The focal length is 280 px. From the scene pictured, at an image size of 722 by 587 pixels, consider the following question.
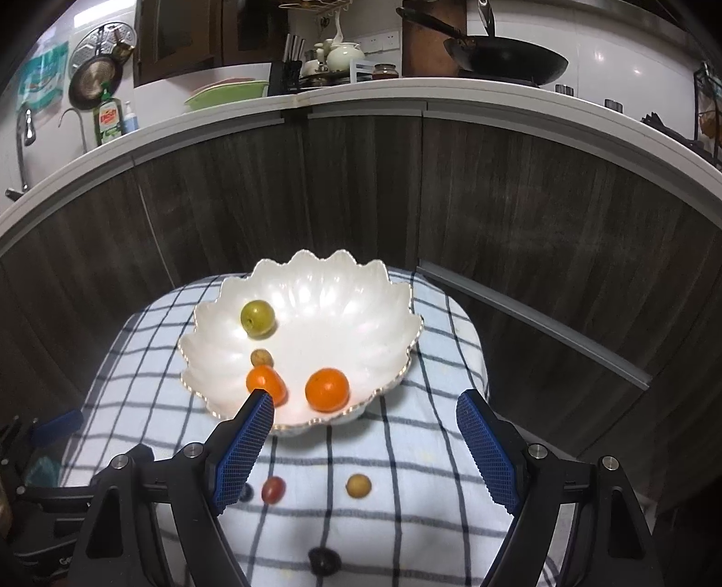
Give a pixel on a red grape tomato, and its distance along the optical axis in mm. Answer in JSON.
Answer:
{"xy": [273, 489], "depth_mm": 200}

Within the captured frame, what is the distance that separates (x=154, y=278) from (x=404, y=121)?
64.0cm

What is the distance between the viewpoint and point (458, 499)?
19.0 centimetres

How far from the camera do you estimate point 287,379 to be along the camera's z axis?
0.312 m

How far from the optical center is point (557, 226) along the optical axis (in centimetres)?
37.0

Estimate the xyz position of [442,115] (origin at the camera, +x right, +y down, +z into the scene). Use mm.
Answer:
(141, -316, 417)

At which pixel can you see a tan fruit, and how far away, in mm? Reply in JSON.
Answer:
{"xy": [359, 486], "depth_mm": 200}

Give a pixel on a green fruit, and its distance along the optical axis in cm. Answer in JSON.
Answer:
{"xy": [257, 318], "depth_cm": 35.0}

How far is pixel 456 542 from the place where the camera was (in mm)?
158

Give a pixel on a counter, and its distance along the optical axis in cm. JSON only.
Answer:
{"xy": [361, 94], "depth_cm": 47.9}

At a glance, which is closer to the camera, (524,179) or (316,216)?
(524,179)

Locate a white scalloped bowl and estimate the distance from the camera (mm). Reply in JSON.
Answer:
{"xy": [389, 318], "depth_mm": 354}

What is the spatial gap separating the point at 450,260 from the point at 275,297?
1.164 feet

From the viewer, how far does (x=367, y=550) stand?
16.2 centimetres

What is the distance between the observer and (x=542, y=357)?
0.488 metres

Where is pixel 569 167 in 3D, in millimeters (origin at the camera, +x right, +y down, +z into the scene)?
(309, -195, 310)

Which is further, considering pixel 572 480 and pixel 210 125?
pixel 210 125

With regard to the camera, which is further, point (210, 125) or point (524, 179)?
point (210, 125)

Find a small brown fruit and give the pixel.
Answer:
(261, 357)

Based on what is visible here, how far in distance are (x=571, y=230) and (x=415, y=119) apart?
1.106 ft

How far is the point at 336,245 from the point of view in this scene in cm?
81.1

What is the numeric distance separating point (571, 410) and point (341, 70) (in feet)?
4.373

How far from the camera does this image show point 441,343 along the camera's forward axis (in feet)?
1.144
